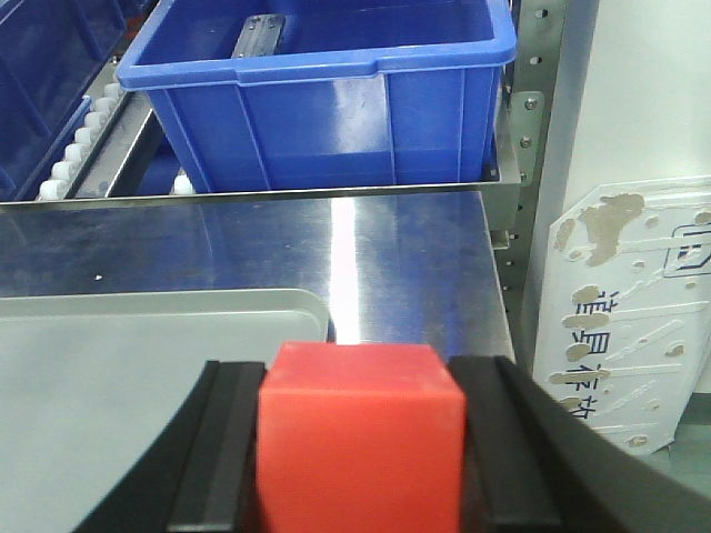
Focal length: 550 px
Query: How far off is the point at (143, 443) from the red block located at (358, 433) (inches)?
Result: As the crow flies, the red block located at (358, 433) to the point at (143, 443) is 13.9 in.
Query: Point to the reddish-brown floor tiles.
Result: This photo doesn't show any reddish-brown floor tiles.
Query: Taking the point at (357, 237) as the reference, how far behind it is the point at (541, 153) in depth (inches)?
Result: How much farther the point at (541, 153) is than the point at (357, 237) from the camera: 11.5 in.
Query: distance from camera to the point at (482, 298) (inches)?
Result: The depth of the point at (482, 298) is 16.4 in.
